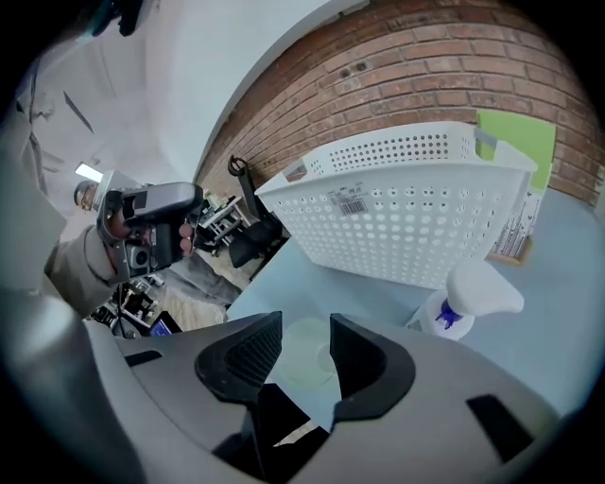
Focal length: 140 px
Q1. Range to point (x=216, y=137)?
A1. 1.066 m

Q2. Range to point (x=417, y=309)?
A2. 0.182 m

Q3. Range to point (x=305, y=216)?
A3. 0.218 m

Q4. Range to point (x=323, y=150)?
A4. 0.342 m

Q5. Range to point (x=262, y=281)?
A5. 0.405 m

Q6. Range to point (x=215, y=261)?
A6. 2.426 m

